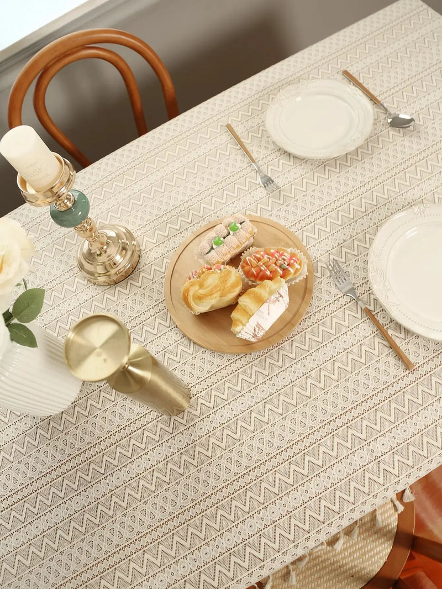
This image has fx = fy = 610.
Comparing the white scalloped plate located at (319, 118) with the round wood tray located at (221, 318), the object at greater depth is the white scalloped plate.
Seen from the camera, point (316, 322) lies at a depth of one hundred one centimetres.
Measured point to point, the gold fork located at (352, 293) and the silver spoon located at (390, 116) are thirty-nine centimetres apart.
